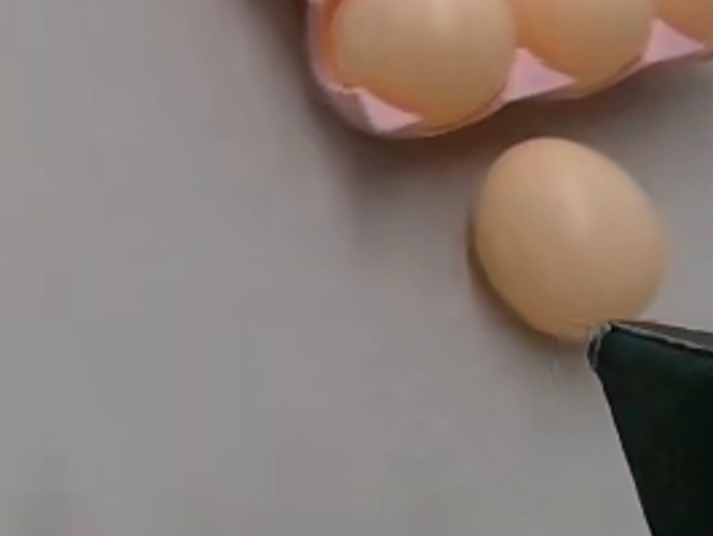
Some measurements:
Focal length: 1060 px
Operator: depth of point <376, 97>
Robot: Approximately 9.6 in.
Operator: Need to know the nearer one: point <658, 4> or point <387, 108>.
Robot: Point <387, 108>.
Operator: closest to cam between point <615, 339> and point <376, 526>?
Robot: Point <615, 339>.
